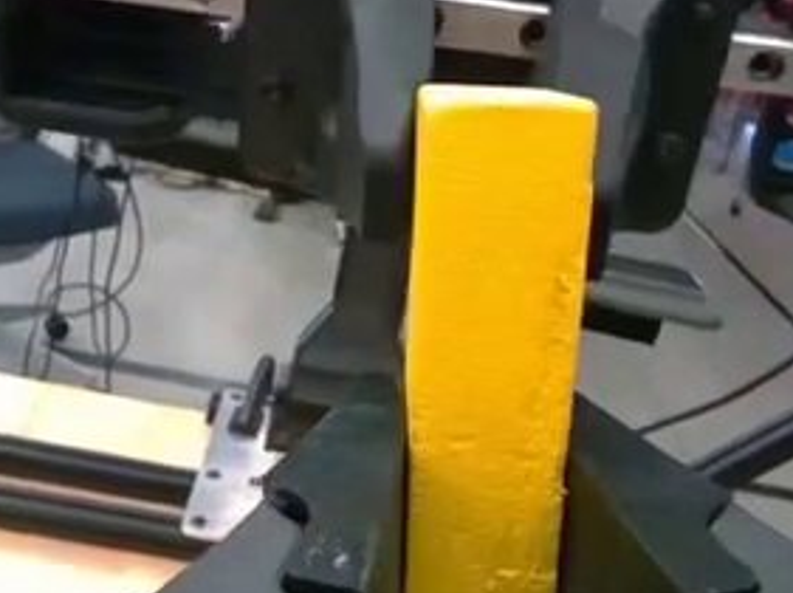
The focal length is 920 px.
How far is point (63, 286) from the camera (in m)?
2.723
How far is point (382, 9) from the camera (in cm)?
12.5
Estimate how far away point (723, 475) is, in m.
0.577
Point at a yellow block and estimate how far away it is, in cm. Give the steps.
Location: (495, 317)
Endpoints: (404, 424), (568, 434)
Size in pixels = √((568 - 404)² + (434 - 424)²) = 164 px
Physical size ≈ 1.6 cm
Depth = focal length × physical size / size in pixels = 920 × 1.6 / 164 = 9.0 cm
